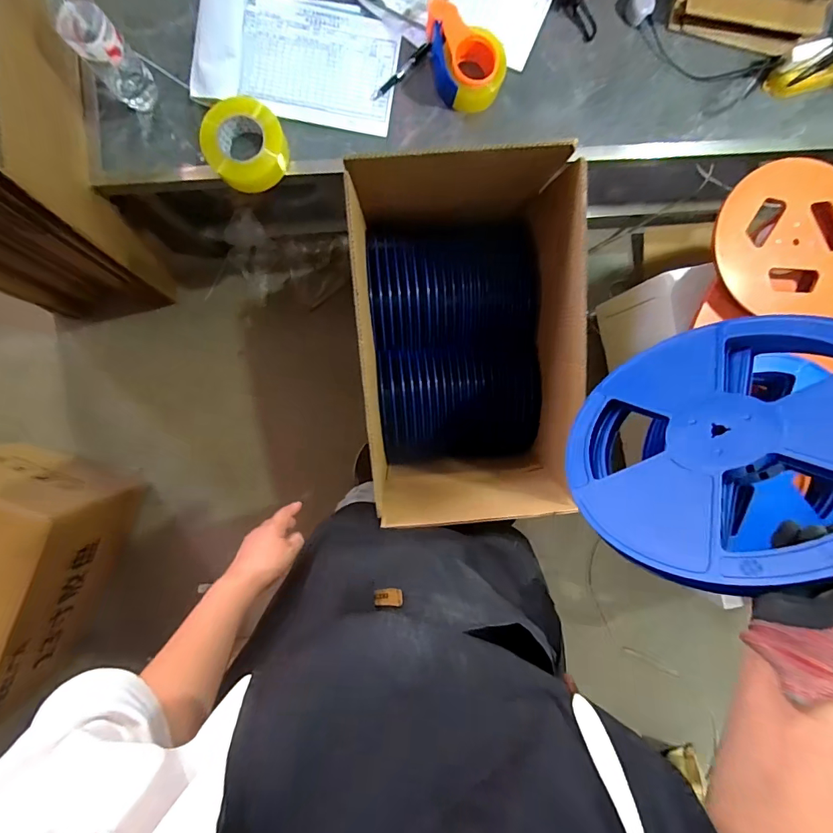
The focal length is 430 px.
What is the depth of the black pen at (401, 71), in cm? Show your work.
Opposite edges: (430, 44), (375, 100)
Real size across the view ≈ 14.1 cm
Size in the image = √((430 − 375)² + (100 − 44)²) = 78 px
Depth = focal length × real size ÷ size in the image = 430 × 14.1 ÷ 78 = 77.7 cm
